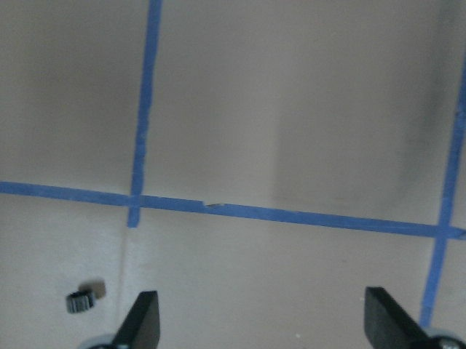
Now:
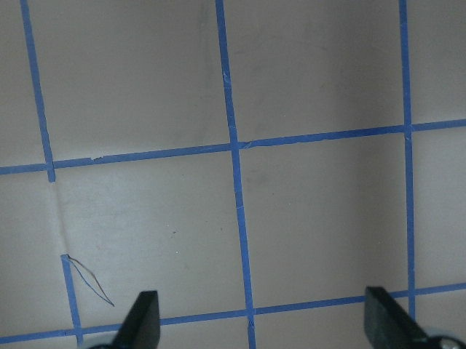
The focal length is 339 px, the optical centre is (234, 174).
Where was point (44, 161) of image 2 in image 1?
[128, 193]
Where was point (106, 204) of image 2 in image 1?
[209, 281]
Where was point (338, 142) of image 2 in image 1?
out of view
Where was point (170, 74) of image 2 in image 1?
[367, 93]
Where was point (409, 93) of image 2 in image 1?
out of view
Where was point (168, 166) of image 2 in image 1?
[325, 242]
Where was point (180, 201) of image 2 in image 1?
[331, 301]
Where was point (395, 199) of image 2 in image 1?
out of view
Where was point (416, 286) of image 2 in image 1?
out of view
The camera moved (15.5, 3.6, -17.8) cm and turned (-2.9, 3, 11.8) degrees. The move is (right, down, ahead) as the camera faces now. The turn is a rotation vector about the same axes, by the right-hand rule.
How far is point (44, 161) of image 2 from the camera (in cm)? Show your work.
Match in image 1: (128, 193)
Lens distortion: small
Corrected for the turn = (128, 193) rotated by (2.9, -3, -11.8) degrees = (113, 200)
Parallax in x = 113 - 44 = 69 px
Pixels from centre = 113 - 234 = -121 px
Depth = (focal length * move right - pixels from centre * move ahead) / parallax = (339 * 15.5 - (-121) * (-17.8)) / 69 = (5254.5 - 2153.8) / 69 = 3100.7 / 69 = 44.9 cm
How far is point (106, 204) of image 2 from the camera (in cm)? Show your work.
Match in image 1: (209, 281)
Lens distortion: small
Corrected for the turn = (209, 281) rotated by (2.9, -3, -11.8) degrees = (212, 267)
Parallax in x = 212 - 106 = 106 px
Pixels from centre = 212 - 234 = -22 px
Depth = (focal length * move right - pixels from centre * move ahead) / parallax = (339 * 15.5 - (-22) * (-17.8)) / 106 = (5254.5 - 391.6) / 106 = 4862.9 / 106 = 45.9 cm
